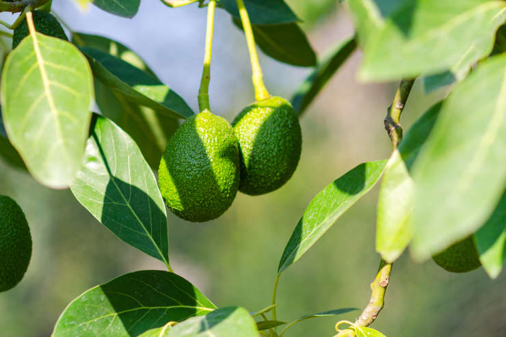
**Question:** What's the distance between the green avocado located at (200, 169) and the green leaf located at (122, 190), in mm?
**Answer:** About 66 millimeters.

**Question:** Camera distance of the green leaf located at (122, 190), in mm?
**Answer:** It's 604 millimeters away.

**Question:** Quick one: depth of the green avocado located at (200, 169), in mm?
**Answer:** Roughly 618 millimeters.

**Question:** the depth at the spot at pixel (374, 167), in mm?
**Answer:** I'd estimate 537 millimeters.

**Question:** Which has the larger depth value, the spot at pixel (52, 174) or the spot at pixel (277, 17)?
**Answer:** The farther one is the spot at pixel (277, 17).

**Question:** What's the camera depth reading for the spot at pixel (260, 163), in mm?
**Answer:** I'd estimate 659 millimeters.

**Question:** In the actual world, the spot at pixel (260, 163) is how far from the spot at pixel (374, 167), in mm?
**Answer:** The distance is about 146 millimeters.

